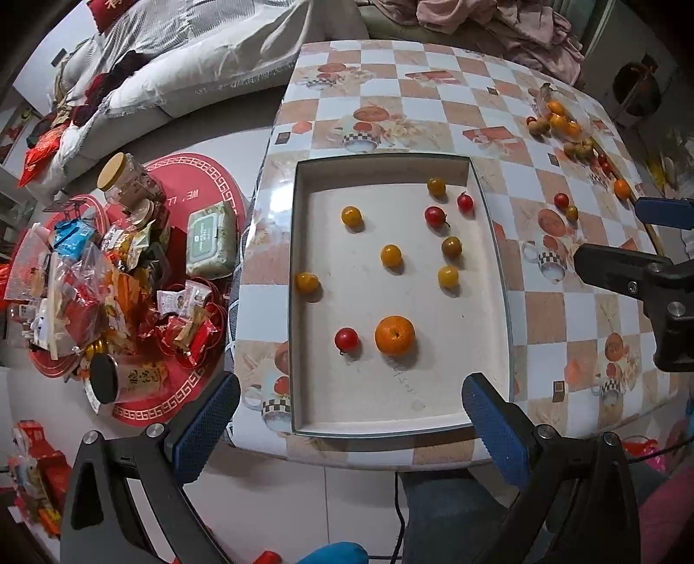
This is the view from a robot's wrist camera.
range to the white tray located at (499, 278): 24 cm.
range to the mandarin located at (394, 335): 23 cm.
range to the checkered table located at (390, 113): 33 cm.
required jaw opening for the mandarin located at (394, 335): 4 cm.
